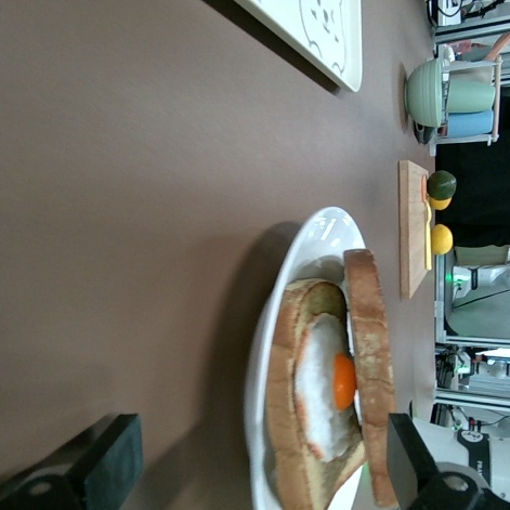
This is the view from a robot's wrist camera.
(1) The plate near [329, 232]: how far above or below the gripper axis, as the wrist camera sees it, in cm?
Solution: Up by 7.3 centimeters.
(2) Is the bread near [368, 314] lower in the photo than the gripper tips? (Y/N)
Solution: N.
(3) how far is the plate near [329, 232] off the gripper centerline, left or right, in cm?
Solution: Right by 3.5 centimeters.
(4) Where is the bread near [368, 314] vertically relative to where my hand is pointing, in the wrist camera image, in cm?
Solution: Up by 2.9 centimeters.
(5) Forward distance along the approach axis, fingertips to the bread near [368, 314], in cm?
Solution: Approximately 6.7 centimeters.
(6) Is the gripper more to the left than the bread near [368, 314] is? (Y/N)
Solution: Y.
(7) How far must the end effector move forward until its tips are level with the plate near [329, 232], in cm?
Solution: Approximately 11.5 centimeters.
